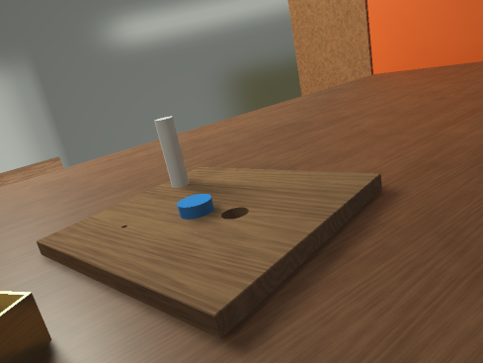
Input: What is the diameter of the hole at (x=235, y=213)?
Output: 1.9 cm
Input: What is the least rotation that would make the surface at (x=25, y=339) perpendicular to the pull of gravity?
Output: 90 deg
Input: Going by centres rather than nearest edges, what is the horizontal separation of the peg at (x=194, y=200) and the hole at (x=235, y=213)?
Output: 3.2 cm
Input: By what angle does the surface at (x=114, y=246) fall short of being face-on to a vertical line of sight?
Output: 0 deg
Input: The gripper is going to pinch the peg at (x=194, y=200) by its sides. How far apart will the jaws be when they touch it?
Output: 2.5 cm
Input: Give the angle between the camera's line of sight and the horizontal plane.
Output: 17 deg
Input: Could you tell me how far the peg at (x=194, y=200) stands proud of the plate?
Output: 0.9 cm
